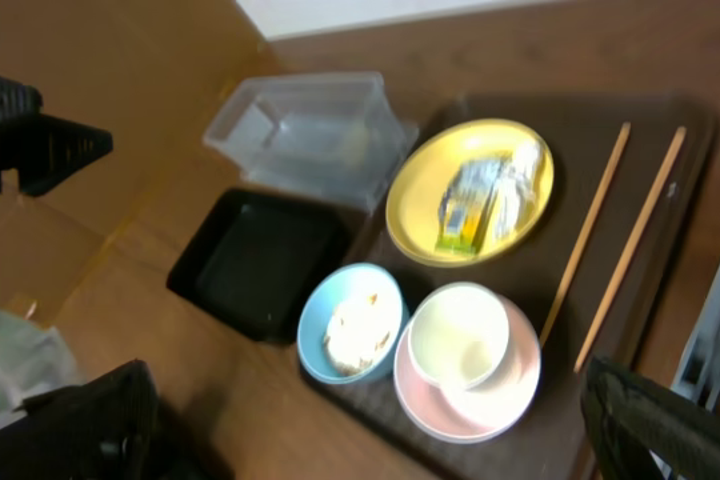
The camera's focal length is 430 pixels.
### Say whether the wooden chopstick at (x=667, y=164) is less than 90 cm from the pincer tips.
yes

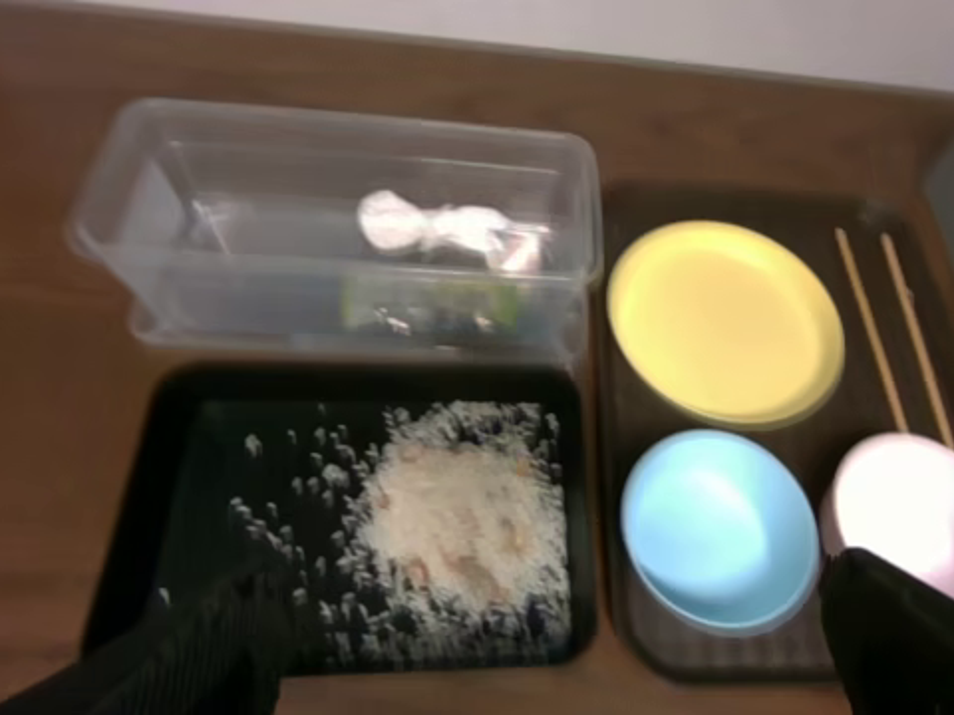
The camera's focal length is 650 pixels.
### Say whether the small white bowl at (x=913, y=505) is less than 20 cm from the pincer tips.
no

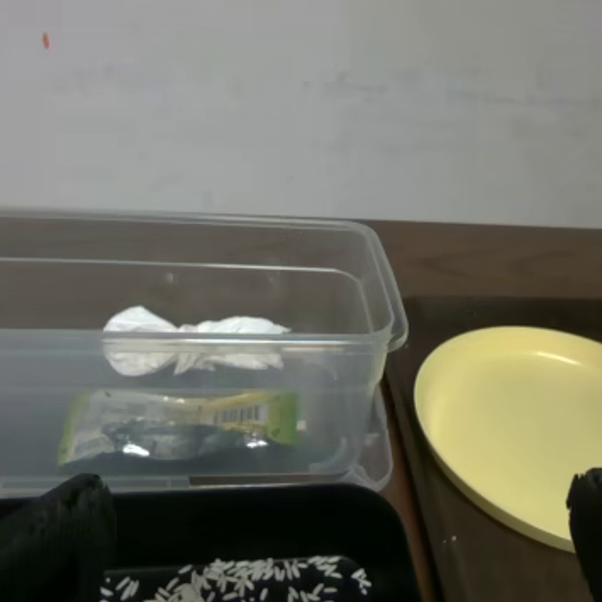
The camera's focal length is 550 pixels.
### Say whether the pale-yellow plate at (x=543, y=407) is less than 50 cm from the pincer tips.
yes

